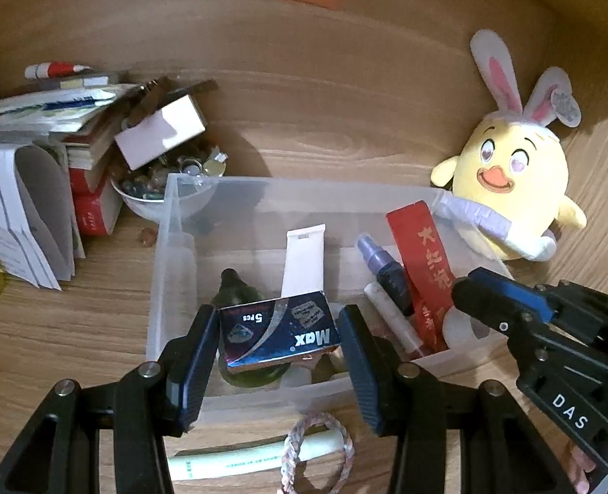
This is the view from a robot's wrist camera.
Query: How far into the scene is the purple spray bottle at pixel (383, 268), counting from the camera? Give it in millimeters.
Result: Around 254 mm
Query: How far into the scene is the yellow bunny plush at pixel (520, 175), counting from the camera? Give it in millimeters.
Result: Around 256 mm
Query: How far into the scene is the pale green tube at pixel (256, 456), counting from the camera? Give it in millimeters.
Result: Around 139 mm
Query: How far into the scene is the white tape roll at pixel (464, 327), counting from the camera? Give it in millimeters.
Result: Around 184 mm
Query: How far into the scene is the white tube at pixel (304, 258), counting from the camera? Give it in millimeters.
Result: Around 234 mm
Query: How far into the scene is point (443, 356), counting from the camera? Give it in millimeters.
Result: Around 143 mm
